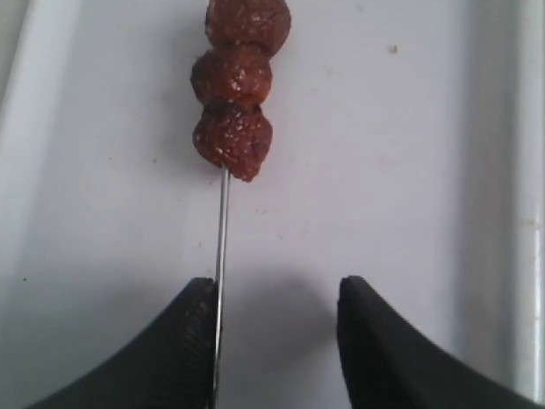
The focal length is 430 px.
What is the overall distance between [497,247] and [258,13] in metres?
0.09

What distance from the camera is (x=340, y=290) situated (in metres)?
0.11

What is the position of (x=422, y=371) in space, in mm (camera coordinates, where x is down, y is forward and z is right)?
(28, 74, 25)

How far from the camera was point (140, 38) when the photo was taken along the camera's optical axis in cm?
17.4

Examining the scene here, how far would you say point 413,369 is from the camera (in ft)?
0.25

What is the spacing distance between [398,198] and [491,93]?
4.2cm

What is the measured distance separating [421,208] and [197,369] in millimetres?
80

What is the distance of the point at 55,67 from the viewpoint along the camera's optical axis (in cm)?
18.1

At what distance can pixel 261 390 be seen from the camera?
0.14 metres

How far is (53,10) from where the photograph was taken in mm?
184

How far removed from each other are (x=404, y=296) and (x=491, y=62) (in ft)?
0.25

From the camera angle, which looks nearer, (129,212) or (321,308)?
(321,308)

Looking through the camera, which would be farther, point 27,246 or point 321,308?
point 27,246

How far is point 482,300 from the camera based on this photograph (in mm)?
122

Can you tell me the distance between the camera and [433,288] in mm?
128

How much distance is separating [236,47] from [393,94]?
55 mm

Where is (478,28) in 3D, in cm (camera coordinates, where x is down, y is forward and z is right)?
(-5.6, 13.8, 6.6)

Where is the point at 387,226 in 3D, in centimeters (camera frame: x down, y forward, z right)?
(0.7, 13.5, 3.6)

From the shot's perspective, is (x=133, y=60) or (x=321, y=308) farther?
(x=133, y=60)

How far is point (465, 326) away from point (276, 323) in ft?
0.18

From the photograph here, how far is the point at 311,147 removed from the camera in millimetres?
146
